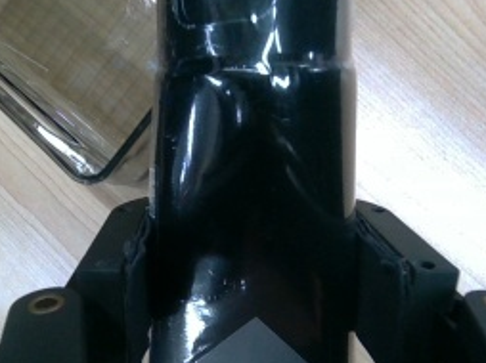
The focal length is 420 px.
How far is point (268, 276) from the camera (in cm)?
7.5
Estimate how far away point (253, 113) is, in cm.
7.3
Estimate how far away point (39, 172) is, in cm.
24.2
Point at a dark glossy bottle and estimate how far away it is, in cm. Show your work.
Location: (253, 199)
Edge pixels: (151, 204), (352, 207)
Size in pixels = sqrt((352 - 151)^2 + (207 - 204)^2) = 201 px
Actual size ≈ 3.9 cm
Distance from the camera = focal length * actual size / size in pixels = 420 * 3.9 / 201 = 8.1 cm
